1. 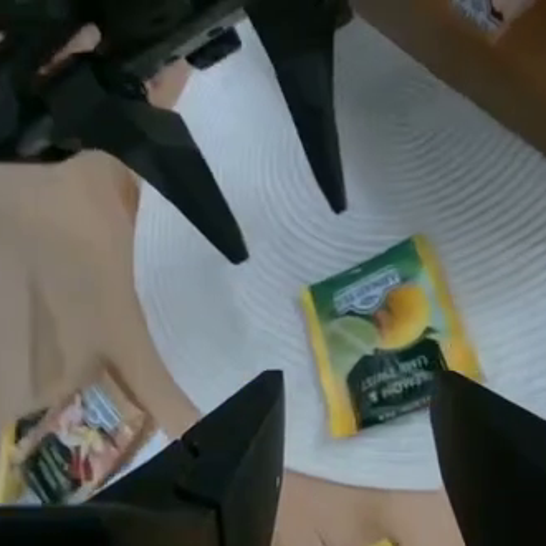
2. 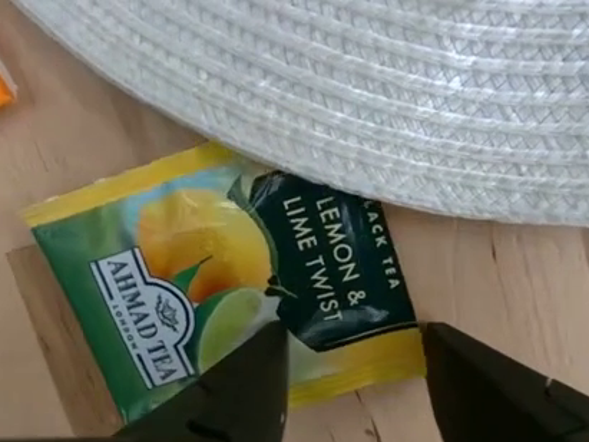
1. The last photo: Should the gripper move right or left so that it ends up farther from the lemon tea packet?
Right
